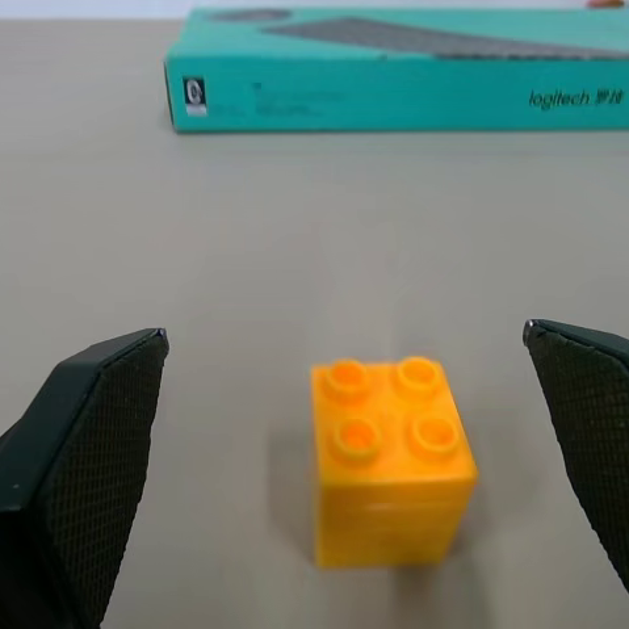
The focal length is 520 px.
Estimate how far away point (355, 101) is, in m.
0.31
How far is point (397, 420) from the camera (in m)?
0.11
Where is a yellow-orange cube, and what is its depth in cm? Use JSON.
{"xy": [389, 458], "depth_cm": 10.3}
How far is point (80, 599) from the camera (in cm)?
6.3
